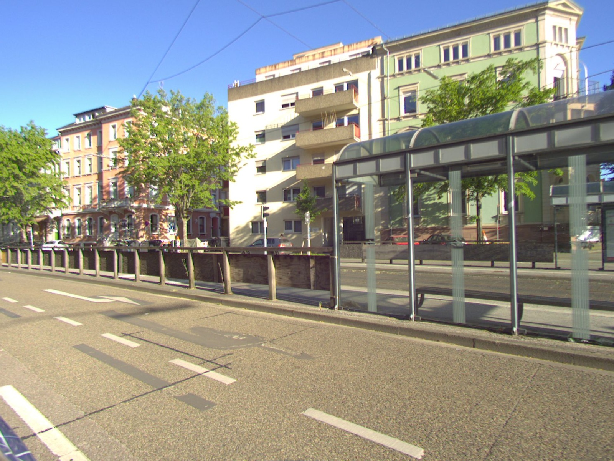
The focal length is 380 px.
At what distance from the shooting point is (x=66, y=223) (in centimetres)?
4935

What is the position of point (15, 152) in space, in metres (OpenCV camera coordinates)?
(-31.97, -8.34, 41.02)

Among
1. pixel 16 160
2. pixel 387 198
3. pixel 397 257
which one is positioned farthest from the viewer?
pixel 16 160

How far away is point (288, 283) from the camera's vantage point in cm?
750

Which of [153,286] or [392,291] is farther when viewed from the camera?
[153,286]

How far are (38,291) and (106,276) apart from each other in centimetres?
255

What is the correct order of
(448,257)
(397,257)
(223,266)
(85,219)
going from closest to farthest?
1. (223,266)
2. (448,257)
3. (397,257)
4. (85,219)

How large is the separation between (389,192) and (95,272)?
21849 mm

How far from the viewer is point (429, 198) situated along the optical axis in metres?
29.0

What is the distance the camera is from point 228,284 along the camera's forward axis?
33.4 feet

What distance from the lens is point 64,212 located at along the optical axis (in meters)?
49.1

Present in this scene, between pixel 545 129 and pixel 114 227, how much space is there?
153 ft

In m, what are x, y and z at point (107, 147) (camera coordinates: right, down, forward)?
(-23.46, -9.48, 44.28)

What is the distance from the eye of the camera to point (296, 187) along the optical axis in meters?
34.0

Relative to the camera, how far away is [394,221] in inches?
1188

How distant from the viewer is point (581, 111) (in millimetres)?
4475

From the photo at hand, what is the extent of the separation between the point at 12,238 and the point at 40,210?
1437 centimetres

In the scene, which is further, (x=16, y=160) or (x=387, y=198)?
(x=16, y=160)

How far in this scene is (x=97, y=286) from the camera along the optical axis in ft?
36.5

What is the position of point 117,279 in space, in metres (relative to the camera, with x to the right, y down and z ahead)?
(-5.93, 1.49, 11.79)

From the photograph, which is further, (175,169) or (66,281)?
(175,169)

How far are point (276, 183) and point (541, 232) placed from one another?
20884 mm

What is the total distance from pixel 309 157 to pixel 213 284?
24.5 meters
